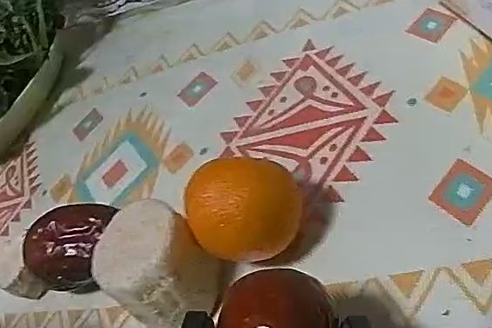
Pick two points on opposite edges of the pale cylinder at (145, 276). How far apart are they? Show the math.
Real size ~ 3.0 cm
Edges: (119, 303), (190, 233)
Size in the image = sqrt((190 - 119)**2 + (303 - 233)**2) = 100 px
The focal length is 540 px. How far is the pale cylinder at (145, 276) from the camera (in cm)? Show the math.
Depth = focal length * real size / size in the image = 540 * 3.0 / 100 = 16.2 cm
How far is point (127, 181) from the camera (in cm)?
23.2
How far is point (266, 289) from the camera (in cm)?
11.5
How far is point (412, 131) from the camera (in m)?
0.18
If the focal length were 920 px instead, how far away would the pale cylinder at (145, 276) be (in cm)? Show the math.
Depth = focal length * real size / size in the image = 920 * 3.0 / 100 = 27.6 cm
